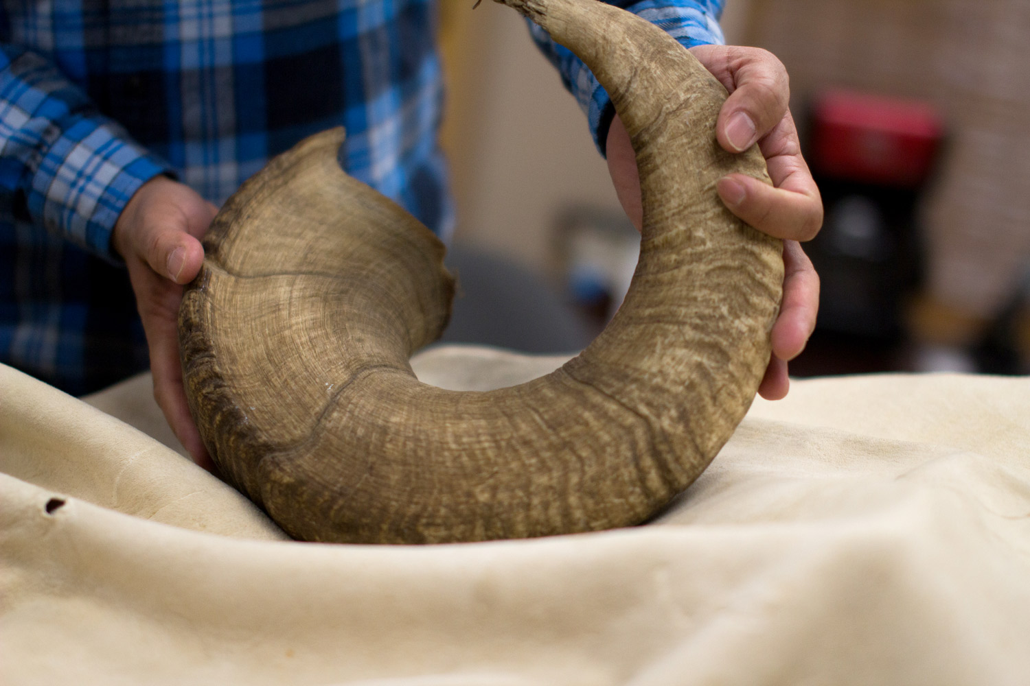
Q: Can the hand, opened 20 cm, get around the shirt cuff at 90,182? (yes/no)
A: yes
